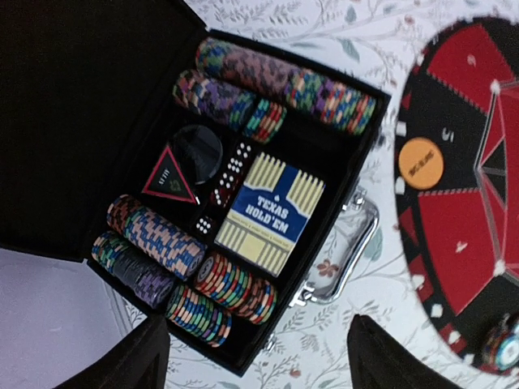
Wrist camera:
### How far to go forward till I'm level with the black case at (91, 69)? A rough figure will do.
That'd be 16 centimeters.

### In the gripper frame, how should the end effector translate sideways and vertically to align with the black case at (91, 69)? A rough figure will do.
Shift 14 centimeters left and 10 centimeters up.

